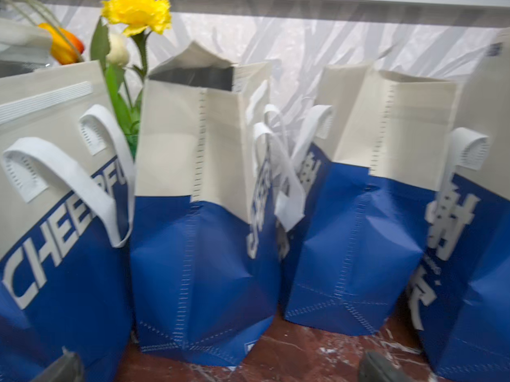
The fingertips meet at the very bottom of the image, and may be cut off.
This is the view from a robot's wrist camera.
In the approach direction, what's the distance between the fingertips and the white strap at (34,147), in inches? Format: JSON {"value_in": 4.4}
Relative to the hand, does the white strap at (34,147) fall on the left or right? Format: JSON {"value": "left"}
